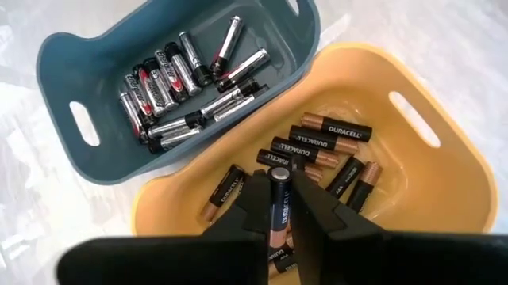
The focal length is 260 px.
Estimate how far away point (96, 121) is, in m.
0.18
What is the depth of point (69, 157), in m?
0.14
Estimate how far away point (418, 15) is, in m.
0.17
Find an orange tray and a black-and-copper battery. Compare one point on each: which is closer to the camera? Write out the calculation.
Orange tray: pixel (434, 195), depth ≈ 13.1 cm
Black-and-copper battery: pixel (348, 130), depth ≈ 16.0 cm
Comparison: 13.1 < 16.0
Closer to the camera: orange tray
